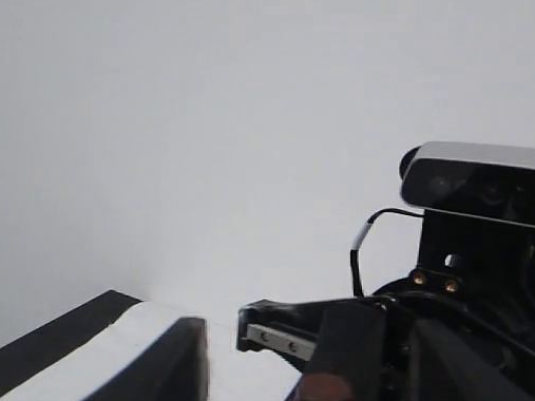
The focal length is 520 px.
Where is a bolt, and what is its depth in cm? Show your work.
Location: (325, 400)
Endpoints: (295, 400), (354, 400)
Size in the image = 354 − 295 = 59 px
Physical size ≈ 1.5 cm
Depth = focal length × physical size ÷ size in the image = 520 × 1.5 ÷ 59 = 13.2 cm
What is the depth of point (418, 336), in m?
0.109
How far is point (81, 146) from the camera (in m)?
0.747
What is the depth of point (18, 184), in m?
0.801
